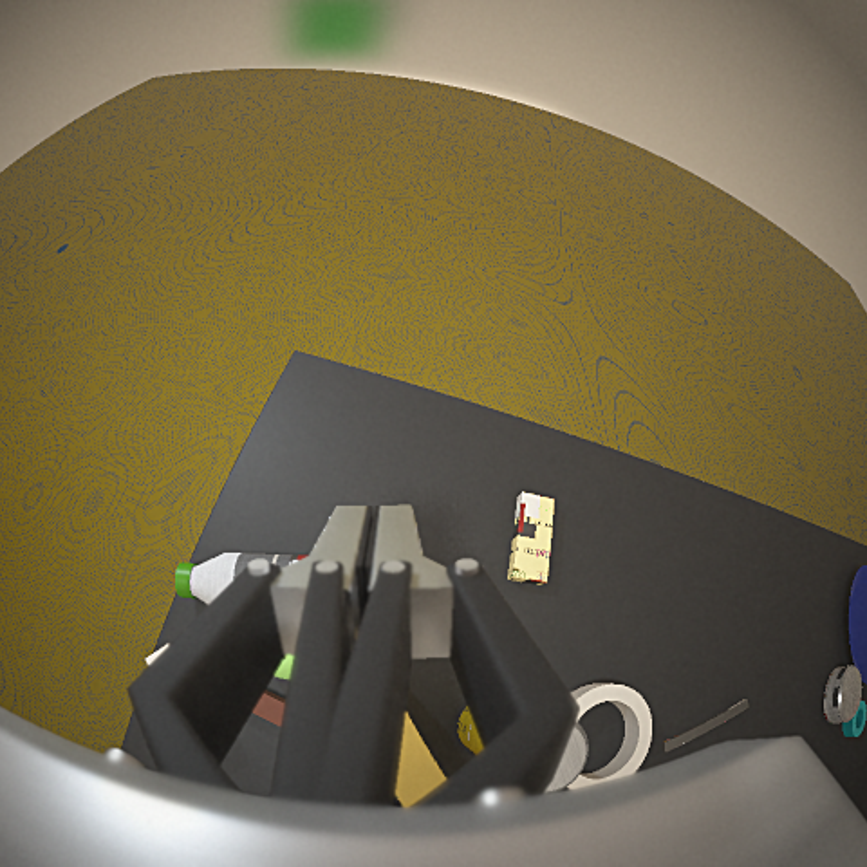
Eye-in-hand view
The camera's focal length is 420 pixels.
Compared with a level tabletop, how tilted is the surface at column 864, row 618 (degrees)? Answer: 0 degrees.
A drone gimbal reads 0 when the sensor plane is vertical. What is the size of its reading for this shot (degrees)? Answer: 60 degrees.
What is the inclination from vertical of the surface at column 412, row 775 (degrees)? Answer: 90 degrees.
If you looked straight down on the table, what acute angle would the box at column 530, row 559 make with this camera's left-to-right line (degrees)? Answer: 80 degrees.
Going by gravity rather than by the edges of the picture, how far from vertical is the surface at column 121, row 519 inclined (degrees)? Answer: 90 degrees.
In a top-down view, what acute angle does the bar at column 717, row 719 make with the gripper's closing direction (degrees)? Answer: 4 degrees.
